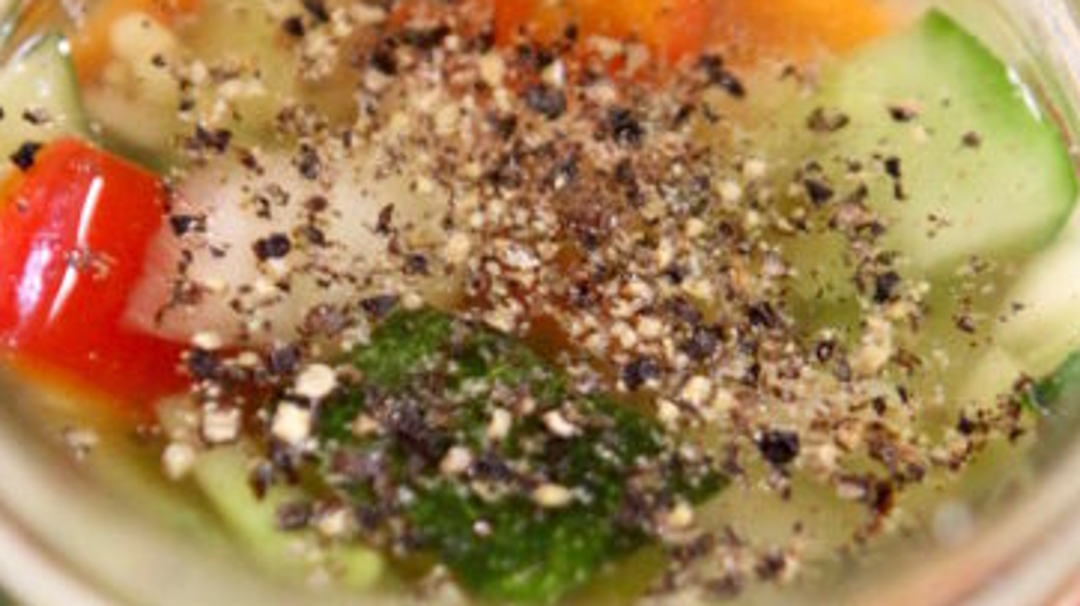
the chopped cucumber piece at <496, 461> distance from viewpoint - 30 centimeters
range to the point at <287, 219> - 31 centimeters
distance from camera to the point at <672, 210> - 32 centimeters
